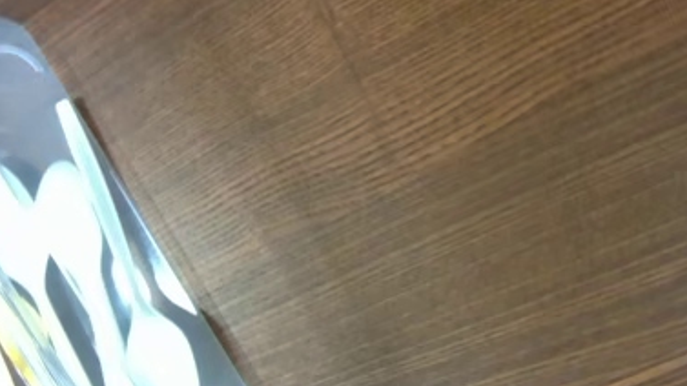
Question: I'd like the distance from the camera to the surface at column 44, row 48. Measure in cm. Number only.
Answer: 30.0

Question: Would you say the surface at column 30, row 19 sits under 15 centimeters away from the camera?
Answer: No

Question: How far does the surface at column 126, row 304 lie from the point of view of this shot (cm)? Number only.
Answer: 29.9

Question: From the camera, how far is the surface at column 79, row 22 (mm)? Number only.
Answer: 293

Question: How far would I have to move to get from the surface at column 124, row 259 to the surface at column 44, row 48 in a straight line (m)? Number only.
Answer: 0.105

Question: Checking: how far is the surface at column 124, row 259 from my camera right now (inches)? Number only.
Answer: 11.7

